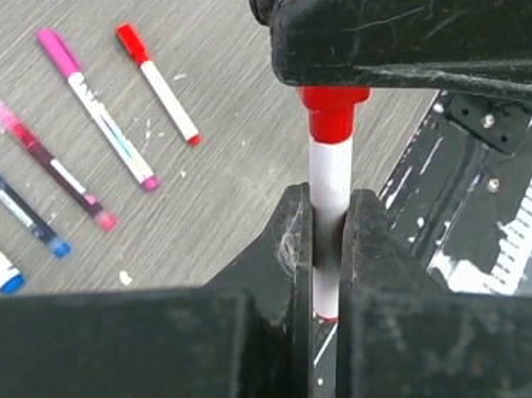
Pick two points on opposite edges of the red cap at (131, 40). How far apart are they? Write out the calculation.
Actual size ≈ 3.1 cm
Opposite edges: (121, 26), (145, 61)
Apparent size = √((145 - 121)² + (61 - 26)²) = 42 px
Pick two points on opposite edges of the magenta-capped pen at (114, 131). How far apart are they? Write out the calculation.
Actual size ≈ 14.2 cm
Opposite edges: (42, 28), (153, 188)
Apparent size = √((153 - 42)² + (188 - 28)²) = 195 px
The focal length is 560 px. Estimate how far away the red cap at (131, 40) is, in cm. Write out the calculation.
Depth = focal length · actual size / apparent size = 560 · 3.1 / 42 = 41.3 cm
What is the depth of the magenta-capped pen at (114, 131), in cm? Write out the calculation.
Depth = focal length · actual size / apparent size = 560 · 14.2 / 195 = 40.8 cm
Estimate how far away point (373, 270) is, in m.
0.089
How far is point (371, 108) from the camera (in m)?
0.456
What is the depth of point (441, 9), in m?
0.089
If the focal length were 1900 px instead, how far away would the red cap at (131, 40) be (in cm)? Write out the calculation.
Depth = focal length · actual size / apparent size = 1900 · 3.1 / 42 = 140.2 cm
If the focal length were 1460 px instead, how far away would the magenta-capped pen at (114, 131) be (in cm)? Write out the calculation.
Depth = focal length · actual size / apparent size = 1460 · 14.2 / 195 = 106.3 cm
